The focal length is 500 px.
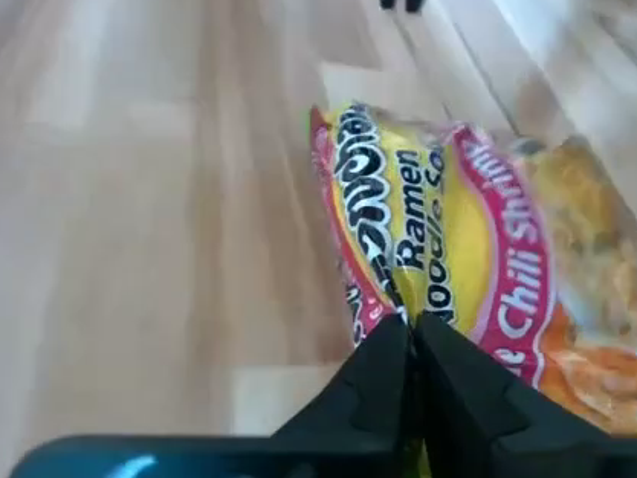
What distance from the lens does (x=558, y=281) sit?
0.125m

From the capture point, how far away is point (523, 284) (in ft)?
0.389

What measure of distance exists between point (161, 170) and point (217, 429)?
8.6 centimetres

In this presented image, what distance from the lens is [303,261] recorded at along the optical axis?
15.3 centimetres

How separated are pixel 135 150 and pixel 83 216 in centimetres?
3.1

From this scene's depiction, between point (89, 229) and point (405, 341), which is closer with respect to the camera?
point (405, 341)

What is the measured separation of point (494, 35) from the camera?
28.5 cm

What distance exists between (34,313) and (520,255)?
0.398 feet

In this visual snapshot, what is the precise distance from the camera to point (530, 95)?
0.250 m

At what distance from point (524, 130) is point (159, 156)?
16.3 cm

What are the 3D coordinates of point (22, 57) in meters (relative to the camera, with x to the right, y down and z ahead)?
(-0.102, -0.063, 0.184)

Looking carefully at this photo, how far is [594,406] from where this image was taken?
10.7cm

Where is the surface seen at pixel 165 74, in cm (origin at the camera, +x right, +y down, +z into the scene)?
(-5.7, -6.3, 19.6)

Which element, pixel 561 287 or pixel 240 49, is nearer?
pixel 561 287

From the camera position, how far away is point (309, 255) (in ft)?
0.508

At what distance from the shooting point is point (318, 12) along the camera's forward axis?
9.92 inches

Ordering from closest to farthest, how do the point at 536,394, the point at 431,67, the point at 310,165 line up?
the point at 536,394, the point at 310,165, the point at 431,67

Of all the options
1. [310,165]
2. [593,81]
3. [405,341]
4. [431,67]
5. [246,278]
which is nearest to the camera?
[405,341]

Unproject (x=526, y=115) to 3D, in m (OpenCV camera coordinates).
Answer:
(0.103, -0.061, 0.236)

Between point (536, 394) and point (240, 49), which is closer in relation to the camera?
point (536, 394)

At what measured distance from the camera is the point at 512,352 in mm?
110

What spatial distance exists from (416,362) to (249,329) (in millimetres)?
59

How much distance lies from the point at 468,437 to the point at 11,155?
0.500ft
